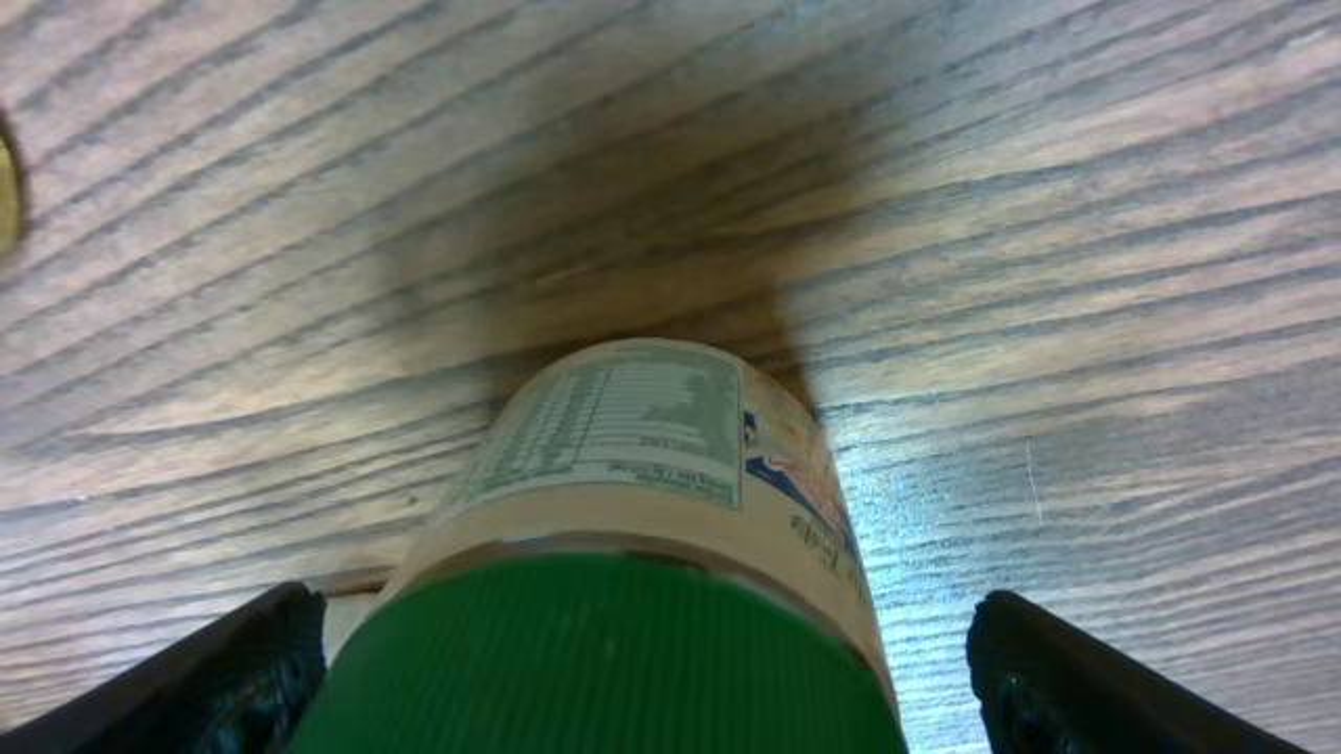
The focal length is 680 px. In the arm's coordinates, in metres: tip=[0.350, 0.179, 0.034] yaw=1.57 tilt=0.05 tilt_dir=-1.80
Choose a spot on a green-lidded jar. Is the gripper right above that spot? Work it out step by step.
Green-lidded jar: pixel (625, 608)
Where the gripper would land: (676, 467)
Offset right in the picture ≈ -0.001 m
Offset up in the picture ≈ 0.029 m, after correcting for the viewing angle (in raw pixels, the point is below the landing spot)
Picture right, in the arm's axes = (cos(yaw), sin(yaw)) = (cos(1.57), sin(1.57)) = (0.001, 1.000)
Picture up, in the arm's axes = (-sin(yaw), cos(yaw)) = (-1.000, 0.001)
Move = offset right × picture right + offset up × picture up = -0.001 × (0.001, 1.000) + 0.029 × (-1.000, 0.001) = (-0.029, -0.001) m
New position = tip + move = (0.350, 0.179) + (-0.029, -0.001) = (0.321, 0.178) m
Length of the move = √((-0.029)² + (-0.001)²) = 0.029 m
Lined up (within 0.02 m)? 0.029 ≥ 0.02, so no
